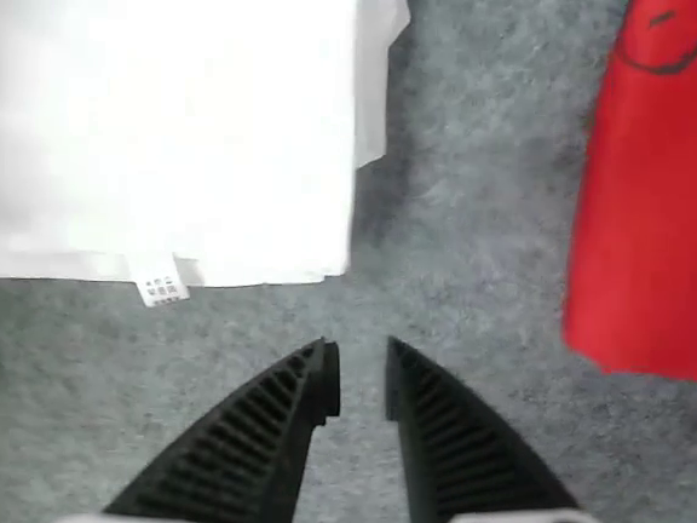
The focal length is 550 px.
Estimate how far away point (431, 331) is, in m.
0.200
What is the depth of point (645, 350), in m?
0.170
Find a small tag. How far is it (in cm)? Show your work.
Location: (156, 277)
Edges: (148, 255), (169, 303)
Span in the image = √((169 − 148)² + (303 − 255)²) = 52 px
Real span ≈ 1.8 cm
Distance = focal length × real span ÷ span in the image = 550 × 1.8 ÷ 52 = 19.0 cm
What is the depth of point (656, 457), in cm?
21.8
